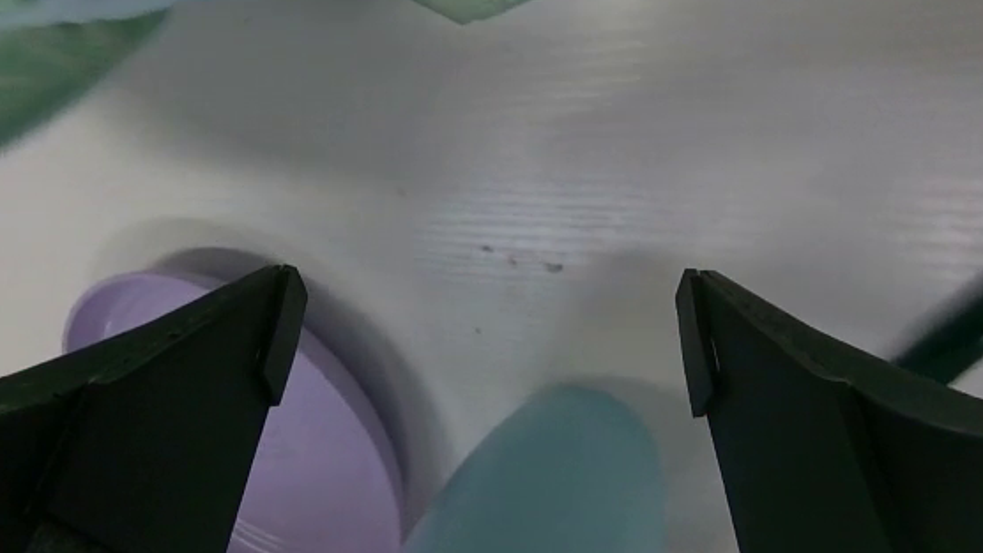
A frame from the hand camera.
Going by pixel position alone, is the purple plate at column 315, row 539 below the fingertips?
Yes
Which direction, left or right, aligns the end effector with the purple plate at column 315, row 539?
Left
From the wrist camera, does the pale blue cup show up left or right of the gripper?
Right
